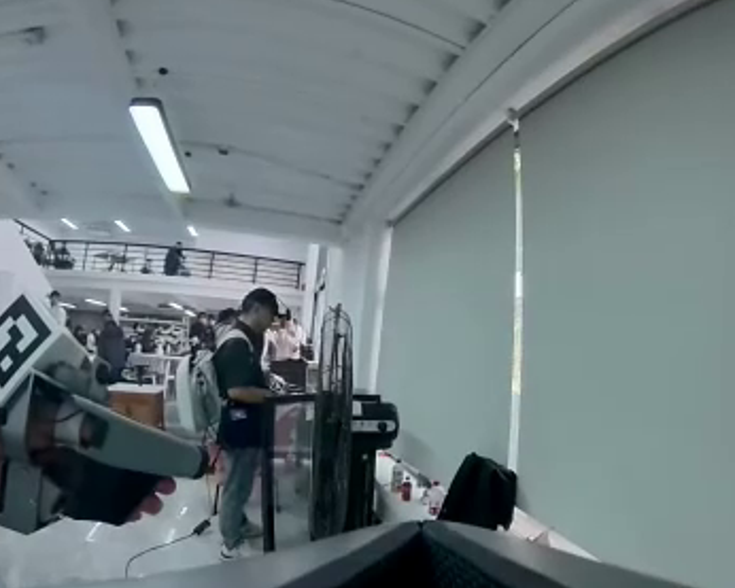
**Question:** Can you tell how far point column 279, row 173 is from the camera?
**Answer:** roughly 3.20 m

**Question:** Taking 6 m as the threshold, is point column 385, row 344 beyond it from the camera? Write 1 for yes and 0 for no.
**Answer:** 0

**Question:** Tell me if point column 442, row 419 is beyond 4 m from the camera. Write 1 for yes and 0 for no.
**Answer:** 0

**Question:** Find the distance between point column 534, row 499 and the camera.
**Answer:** roughly 1.03 m

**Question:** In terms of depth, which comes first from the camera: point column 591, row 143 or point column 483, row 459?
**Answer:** point column 591, row 143

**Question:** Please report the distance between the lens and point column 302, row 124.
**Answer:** roughly 2.48 m

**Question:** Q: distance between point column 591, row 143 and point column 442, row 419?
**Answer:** roughly 1.64 m

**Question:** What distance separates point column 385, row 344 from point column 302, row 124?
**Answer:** roughly 1.95 m

